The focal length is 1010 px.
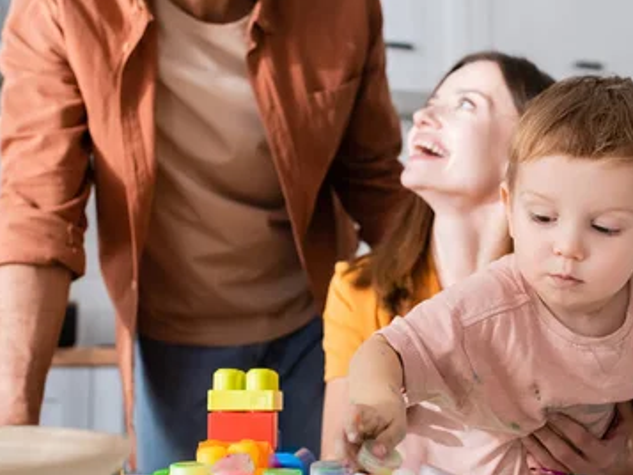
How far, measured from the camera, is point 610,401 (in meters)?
1.05

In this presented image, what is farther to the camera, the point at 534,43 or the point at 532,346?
the point at 534,43

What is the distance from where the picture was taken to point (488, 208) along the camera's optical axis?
137 cm

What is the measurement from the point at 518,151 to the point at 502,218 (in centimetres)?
34

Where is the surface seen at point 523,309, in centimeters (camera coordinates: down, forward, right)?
(8, 105, 22)

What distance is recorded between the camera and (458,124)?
53.4 inches

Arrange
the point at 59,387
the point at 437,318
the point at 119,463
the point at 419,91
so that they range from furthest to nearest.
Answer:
the point at 419,91 > the point at 59,387 > the point at 437,318 > the point at 119,463

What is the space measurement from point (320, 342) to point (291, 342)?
54mm

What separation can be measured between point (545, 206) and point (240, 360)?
99 cm

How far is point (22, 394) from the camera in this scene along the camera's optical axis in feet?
4.84

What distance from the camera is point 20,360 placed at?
149 centimetres

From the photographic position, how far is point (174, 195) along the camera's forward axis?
73.8 inches

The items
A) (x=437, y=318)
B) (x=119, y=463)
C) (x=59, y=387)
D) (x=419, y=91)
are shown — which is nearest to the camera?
(x=119, y=463)

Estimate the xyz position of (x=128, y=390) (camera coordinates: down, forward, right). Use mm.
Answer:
(276, 1839, -337)

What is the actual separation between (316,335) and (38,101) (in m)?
0.66

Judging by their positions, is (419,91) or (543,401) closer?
(543,401)

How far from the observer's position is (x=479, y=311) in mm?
1037

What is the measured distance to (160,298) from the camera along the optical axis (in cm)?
189

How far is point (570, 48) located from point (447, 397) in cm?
259

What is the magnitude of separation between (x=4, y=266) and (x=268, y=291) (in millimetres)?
529

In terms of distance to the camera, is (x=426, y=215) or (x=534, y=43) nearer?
(x=426, y=215)

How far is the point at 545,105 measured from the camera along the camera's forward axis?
41.2 inches

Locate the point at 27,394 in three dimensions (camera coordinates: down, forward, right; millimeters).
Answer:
(226, 1480, -415)
